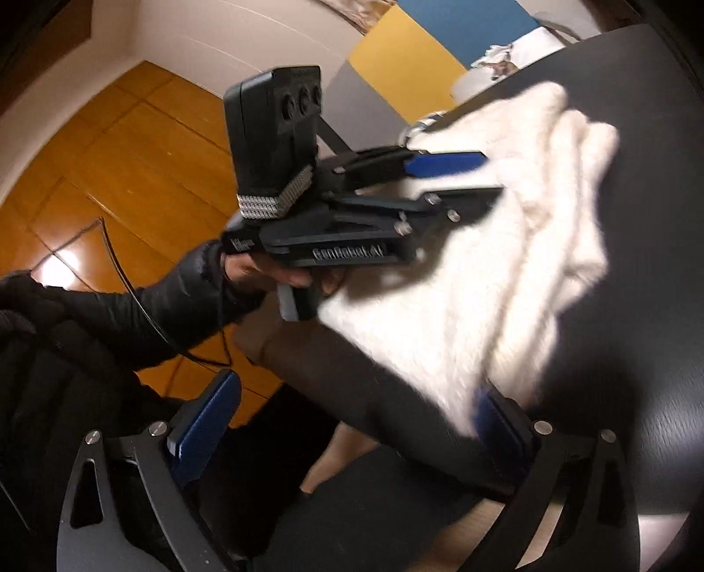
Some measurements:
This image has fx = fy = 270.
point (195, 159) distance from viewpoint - 136.1 cm
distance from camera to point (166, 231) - 125.4 cm
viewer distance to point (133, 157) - 110.9 cm
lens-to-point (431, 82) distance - 79.4 cm
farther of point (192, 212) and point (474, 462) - Point (192, 212)
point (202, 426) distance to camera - 7.5 cm
